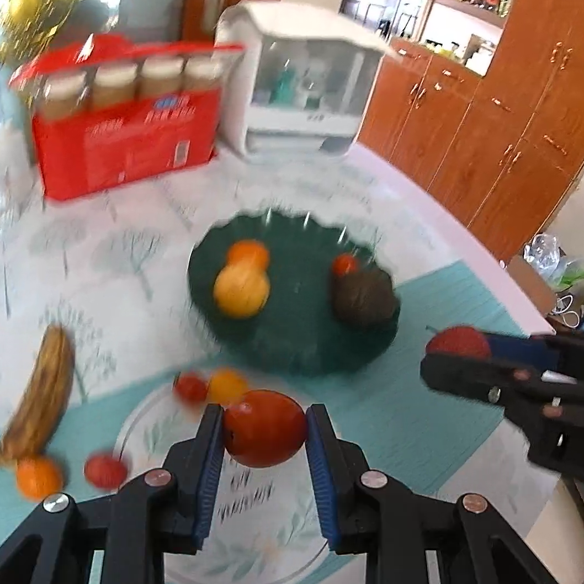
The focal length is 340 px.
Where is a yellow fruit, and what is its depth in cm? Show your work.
Location: (241, 287)
Edge pixels: (228, 316), (253, 266)
Apparent span = sqrt((253 - 228)^2 + (316 - 266)^2) = 56 px
Actual span ≈ 5.4 cm
Depth = focal length * actual span / apparent span = 340 * 5.4 / 56 = 32.8 cm
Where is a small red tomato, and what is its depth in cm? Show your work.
Location: (266, 427)
Edge pixels: (264, 390), (264, 467)
Apparent span = 467 - 390 = 77 px
Actual span ≈ 2.7 cm
Depth = focal length * actual span / apparent span = 340 * 2.7 / 77 = 11.9 cm
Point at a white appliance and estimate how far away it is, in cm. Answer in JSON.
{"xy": [296, 93], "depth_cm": 47.7}
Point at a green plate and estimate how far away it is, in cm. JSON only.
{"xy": [296, 335], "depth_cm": 34.6}
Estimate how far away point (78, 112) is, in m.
0.318
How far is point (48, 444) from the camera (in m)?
0.242
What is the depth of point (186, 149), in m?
0.475
